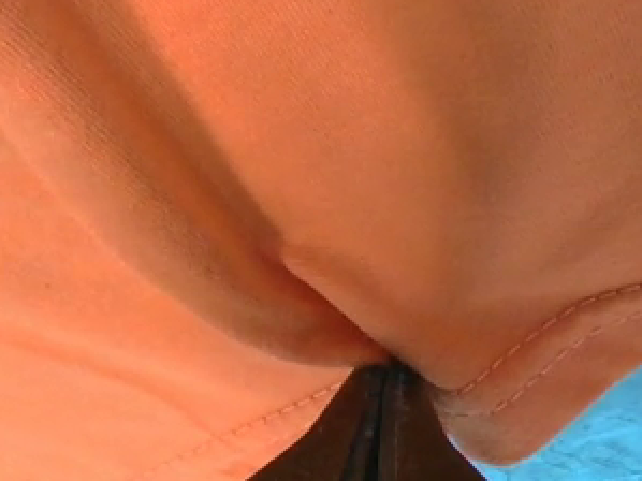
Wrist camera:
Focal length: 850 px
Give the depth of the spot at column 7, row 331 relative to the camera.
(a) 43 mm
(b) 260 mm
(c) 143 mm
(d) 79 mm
(c) 143 mm

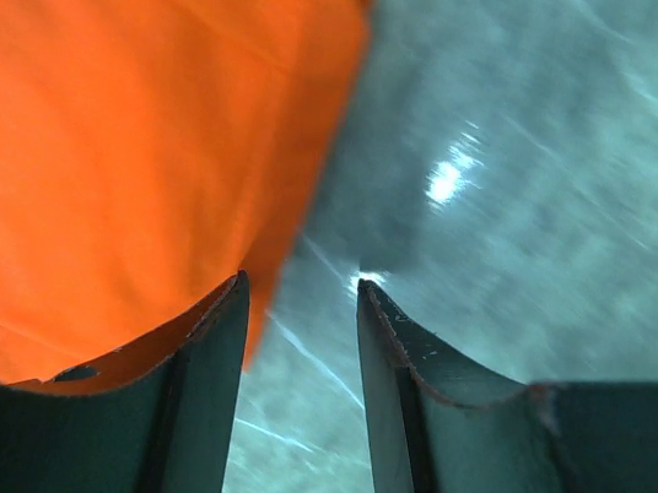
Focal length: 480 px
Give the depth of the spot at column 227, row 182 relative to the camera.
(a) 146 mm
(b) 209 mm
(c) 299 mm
(a) 146 mm

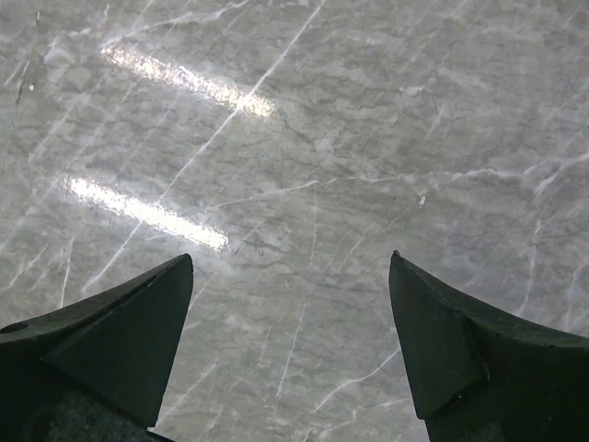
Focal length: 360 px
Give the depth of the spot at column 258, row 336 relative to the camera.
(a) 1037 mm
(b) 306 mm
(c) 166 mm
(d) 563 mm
(b) 306 mm

